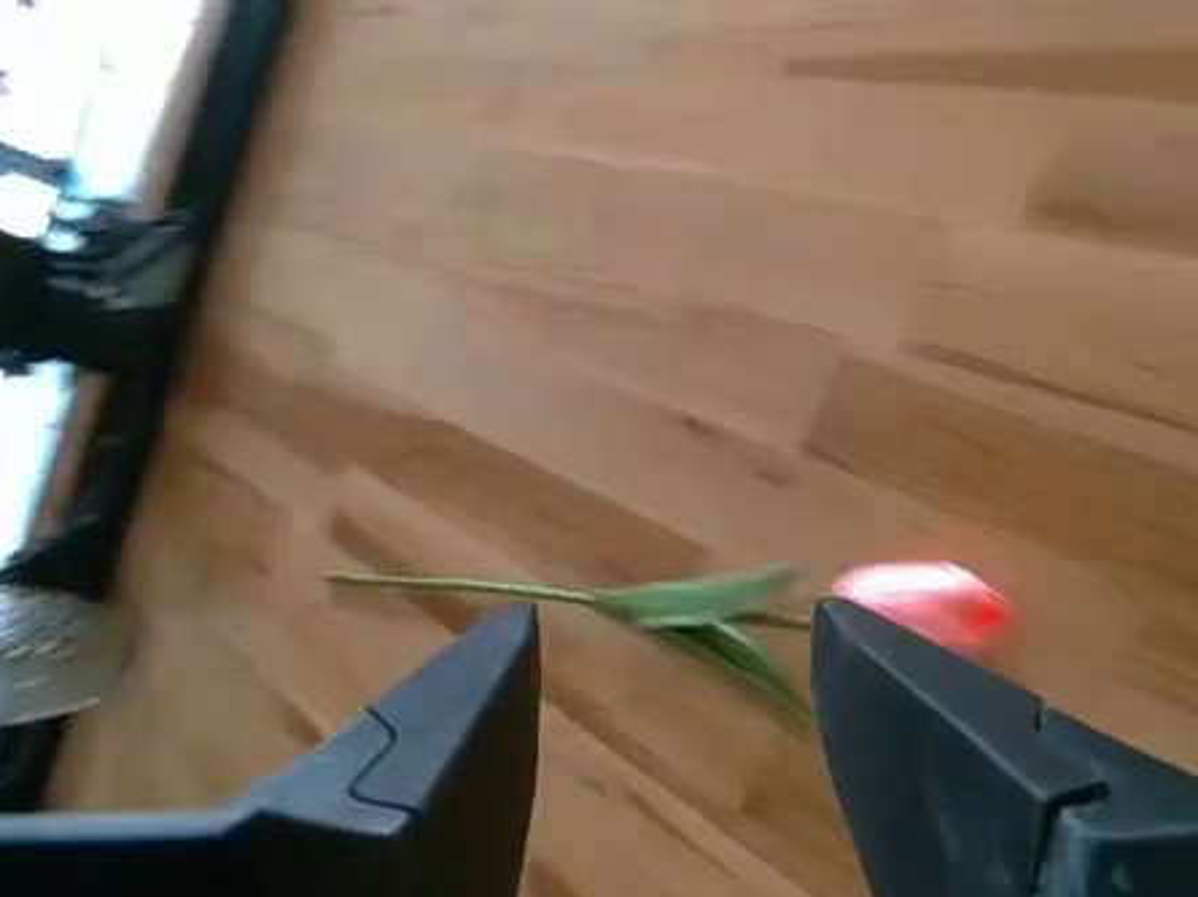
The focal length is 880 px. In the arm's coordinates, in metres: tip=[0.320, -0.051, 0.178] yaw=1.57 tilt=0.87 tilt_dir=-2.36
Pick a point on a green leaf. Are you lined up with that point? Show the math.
Green leaf: at (682, 604)
Spot straight below the gripper: (1067, 659)
Error right in the picture: about -0.123 m
Error up in the picture: about 0.020 m
Picture right, in the arm's axes = (cos(yaw), sin(yaw)) = (cos(1.57), sin(1.57)) = (0.001, 1.000)
Picture up, in the arm's axes = (-sin(yaw), cos(yaw)) = (-1.000, 0.001)
Move = error right * picture right + error up * picture up = -0.123 * (0.001, 1.000) + 0.020 * (-1.000, 0.001) = (-0.020, -0.123) m
Goal = tip + move = (0.320, -0.051) + (-0.020, -0.123) = (0.300, -0.174) m
Distance to move = sqrt((-0.020)^2 + (-0.123)^2) = 0.125 m
Lined up (within 0.02 m)? 0.125 >= 0.02, so no
